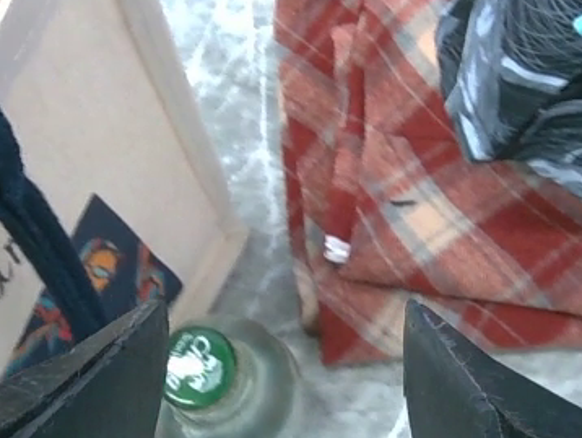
the depth move for the cloth located at x=525, y=267 to reach the green-capped bottle located at x=230, y=412, relative to the camera, is closer
For the green-capped bottle located at x=230, y=412 to get to the cloth located at x=525, y=267, it must be dragged across the image to the right.
Toward the green-capped bottle located at x=230, y=412, the cloth located at x=525, y=267 must move in the image in this vertical direction: down.
